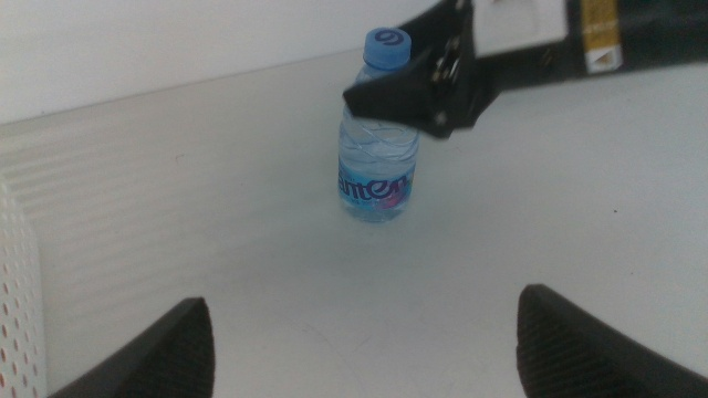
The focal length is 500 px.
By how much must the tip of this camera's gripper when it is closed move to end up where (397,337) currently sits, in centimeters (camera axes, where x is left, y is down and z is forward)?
(-2.8, 7.2, 25.0)

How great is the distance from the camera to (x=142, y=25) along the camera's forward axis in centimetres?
51.4

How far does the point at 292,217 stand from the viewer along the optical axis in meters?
0.450

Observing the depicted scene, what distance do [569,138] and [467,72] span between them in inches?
11.41

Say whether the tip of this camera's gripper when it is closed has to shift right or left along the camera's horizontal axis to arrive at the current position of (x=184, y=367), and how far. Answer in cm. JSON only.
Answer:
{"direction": "left", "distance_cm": 3.7}

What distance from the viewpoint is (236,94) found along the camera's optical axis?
57.9cm

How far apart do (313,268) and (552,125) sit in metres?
0.308

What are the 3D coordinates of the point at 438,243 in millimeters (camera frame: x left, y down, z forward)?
(-73, 39, 430)

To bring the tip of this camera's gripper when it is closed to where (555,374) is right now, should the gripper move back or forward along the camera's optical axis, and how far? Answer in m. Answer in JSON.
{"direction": "back", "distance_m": 0.019}

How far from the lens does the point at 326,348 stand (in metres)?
0.363

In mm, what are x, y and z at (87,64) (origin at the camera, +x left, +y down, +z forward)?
(275, -138, 522)

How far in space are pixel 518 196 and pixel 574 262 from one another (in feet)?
0.266

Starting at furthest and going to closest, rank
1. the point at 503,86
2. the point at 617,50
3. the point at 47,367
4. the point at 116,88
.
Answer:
the point at 116,88, the point at 47,367, the point at 503,86, the point at 617,50

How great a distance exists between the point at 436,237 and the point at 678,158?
10.72 inches

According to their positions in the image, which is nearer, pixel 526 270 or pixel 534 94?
pixel 526 270

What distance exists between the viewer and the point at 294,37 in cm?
59.3

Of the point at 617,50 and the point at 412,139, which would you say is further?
the point at 412,139

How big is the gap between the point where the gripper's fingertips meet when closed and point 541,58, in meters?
0.209

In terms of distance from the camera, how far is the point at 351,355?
1.180ft

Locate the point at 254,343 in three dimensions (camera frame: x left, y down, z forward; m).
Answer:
(0.072, 0.106, 0.365)

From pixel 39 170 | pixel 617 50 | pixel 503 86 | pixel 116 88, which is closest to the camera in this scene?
pixel 617 50

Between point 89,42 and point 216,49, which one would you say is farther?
point 216,49

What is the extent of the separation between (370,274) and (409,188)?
0.274ft

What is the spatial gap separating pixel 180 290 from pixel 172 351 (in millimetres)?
324

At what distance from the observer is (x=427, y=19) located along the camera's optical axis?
34.7cm

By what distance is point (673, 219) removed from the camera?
1.471 ft

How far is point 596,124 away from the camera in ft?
1.774
